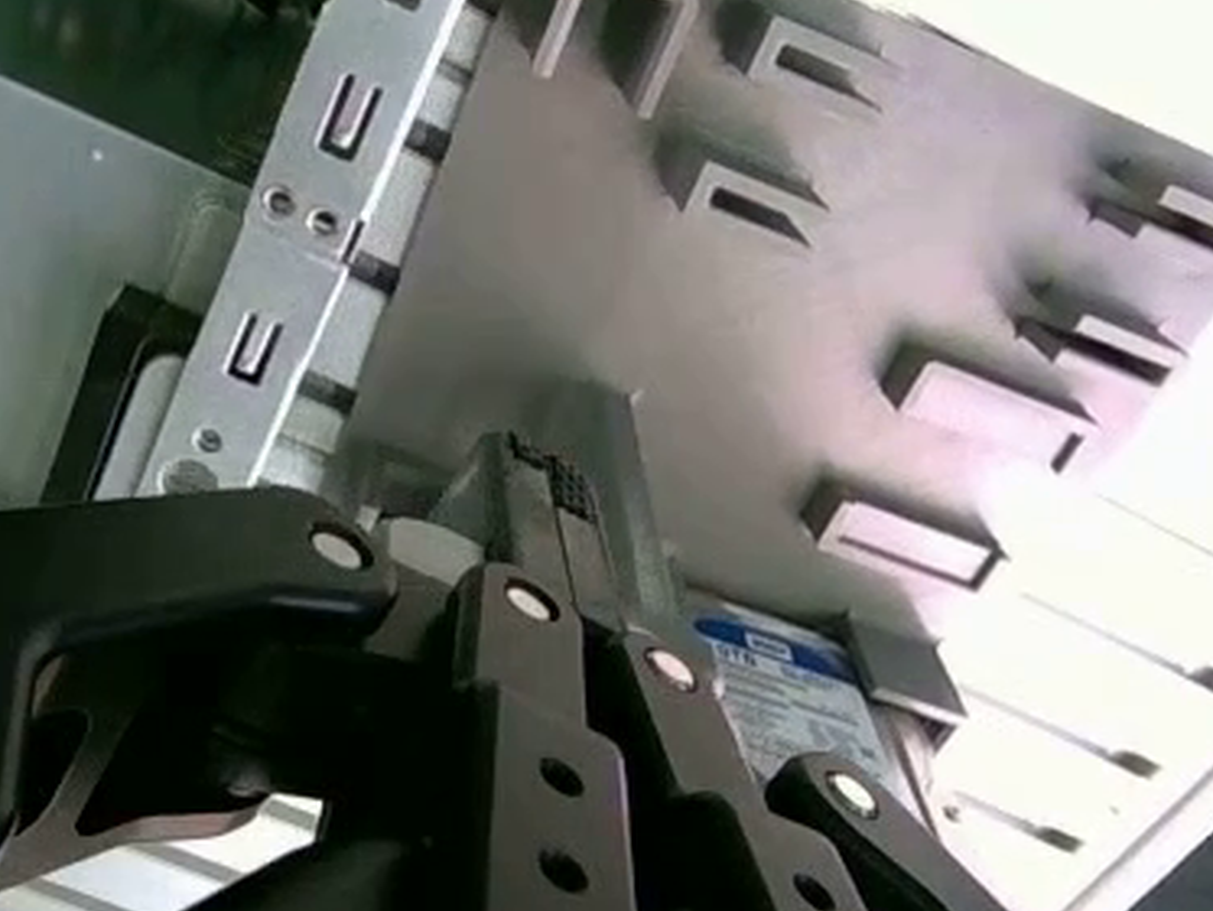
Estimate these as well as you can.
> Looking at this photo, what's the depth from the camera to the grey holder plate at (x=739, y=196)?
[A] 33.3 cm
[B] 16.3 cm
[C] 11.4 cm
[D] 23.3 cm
[A] 33.3 cm
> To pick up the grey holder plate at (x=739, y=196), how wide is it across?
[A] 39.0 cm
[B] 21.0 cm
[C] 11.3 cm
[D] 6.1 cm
[B] 21.0 cm
